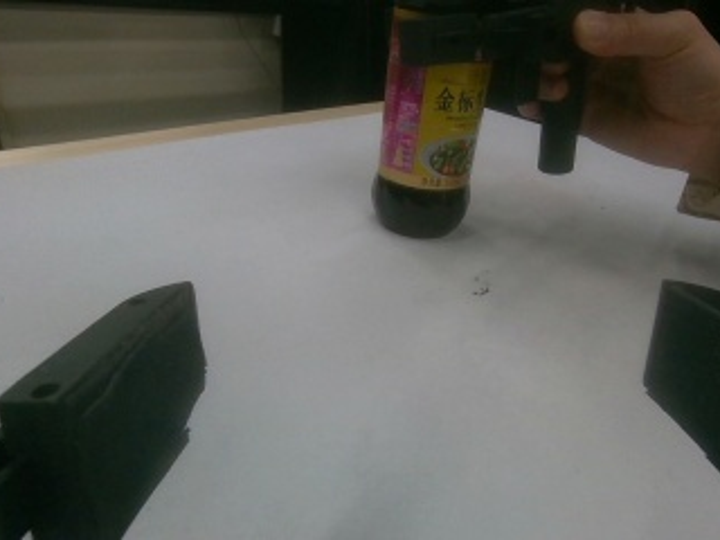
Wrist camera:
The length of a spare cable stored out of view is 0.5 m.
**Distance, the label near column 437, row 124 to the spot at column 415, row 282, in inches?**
3.6 inches

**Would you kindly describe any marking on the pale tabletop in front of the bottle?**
There is a small, dark, speckled mark on the tabletop.

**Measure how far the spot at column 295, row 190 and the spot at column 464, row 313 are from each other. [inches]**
6.9 inches

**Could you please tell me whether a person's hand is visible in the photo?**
Yes, a hand is visible at the upper right.

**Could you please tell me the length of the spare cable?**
The spare cable is 0.5 m long.

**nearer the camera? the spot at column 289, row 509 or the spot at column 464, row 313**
The spot at column 289, row 509

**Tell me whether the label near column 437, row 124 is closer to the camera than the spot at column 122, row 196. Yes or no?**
Yes

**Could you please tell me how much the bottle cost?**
I'm sorry, but I can't tell the bottle's price from the photo.

